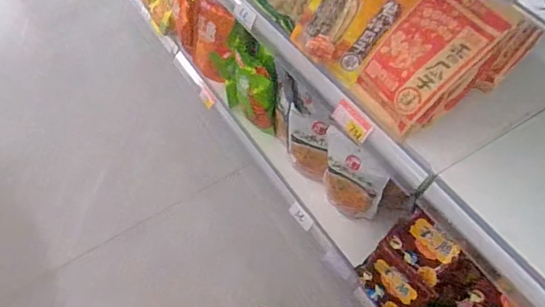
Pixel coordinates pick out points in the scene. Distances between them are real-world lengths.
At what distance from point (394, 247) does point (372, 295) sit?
4.51 inches

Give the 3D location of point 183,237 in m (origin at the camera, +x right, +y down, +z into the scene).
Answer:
(-0.273, 0.258, 1.290)

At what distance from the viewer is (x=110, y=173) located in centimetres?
136.1

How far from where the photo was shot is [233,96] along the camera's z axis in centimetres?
116.6

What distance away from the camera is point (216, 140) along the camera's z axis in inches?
52.28

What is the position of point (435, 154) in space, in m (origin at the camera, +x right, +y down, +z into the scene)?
(0.307, 0.002, 0.837)

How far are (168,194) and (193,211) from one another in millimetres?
106

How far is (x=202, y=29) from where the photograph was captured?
123.1 centimetres

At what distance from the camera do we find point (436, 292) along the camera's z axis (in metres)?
0.829

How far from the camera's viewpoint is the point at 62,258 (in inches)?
51.13

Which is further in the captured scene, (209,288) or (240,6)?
(209,288)

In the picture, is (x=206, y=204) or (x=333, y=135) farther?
(x=206, y=204)

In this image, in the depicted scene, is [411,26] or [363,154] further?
[363,154]

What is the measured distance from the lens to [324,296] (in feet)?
3.235

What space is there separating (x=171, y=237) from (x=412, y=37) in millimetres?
938

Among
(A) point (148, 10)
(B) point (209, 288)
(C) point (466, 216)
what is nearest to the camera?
(C) point (466, 216)

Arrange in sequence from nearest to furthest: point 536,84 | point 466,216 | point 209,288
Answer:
point 466,216, point 536,84, point 209,288

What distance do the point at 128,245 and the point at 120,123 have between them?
52.4 centimetres

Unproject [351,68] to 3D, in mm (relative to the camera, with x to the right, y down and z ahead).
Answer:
(127, -139, 709)

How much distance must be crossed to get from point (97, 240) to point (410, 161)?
103.9cm

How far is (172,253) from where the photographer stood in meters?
1.286

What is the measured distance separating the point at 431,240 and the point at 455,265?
6.0 cm

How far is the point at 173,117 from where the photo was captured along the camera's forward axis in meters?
1.475
